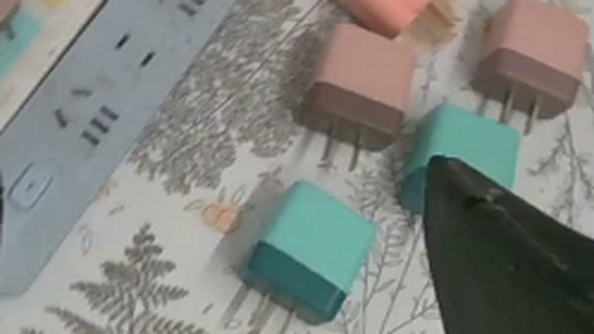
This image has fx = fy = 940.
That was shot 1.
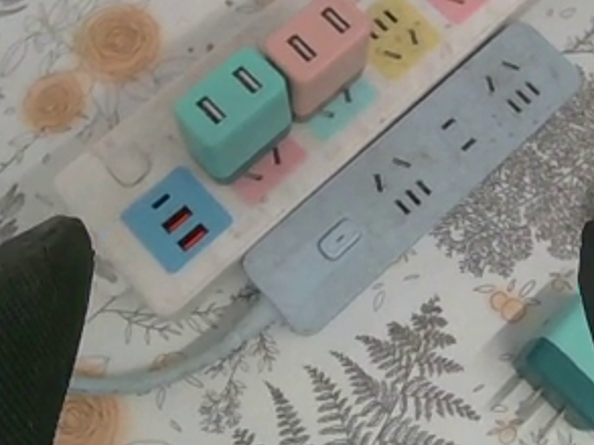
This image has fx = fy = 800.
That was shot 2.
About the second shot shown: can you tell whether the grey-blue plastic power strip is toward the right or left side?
right
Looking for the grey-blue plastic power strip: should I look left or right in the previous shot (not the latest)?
left
